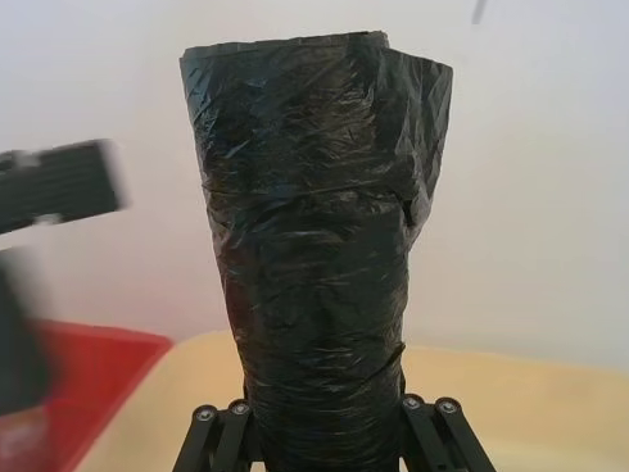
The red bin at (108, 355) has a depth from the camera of 38.5 centimetres.
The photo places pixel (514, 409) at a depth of 38.4 centimetres.
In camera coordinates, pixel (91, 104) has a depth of 41.5 centimetres.
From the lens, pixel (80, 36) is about 39.9 centimetres away.
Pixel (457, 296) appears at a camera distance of 43.1 centimetres.
